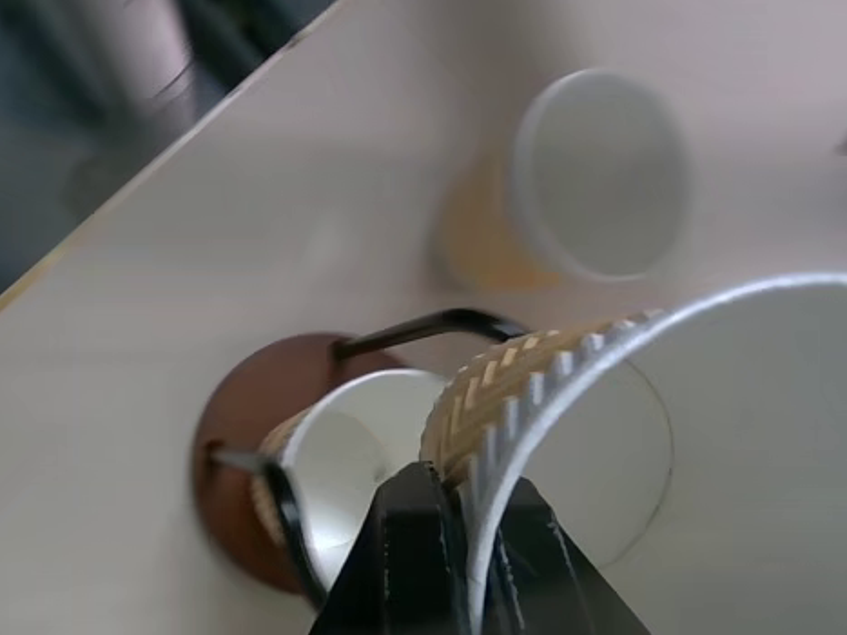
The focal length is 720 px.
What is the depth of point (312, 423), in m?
0.22
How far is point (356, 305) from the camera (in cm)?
29.9
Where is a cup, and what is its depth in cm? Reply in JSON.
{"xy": [539, 204], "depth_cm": 24.0}
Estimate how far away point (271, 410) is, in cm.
27.8
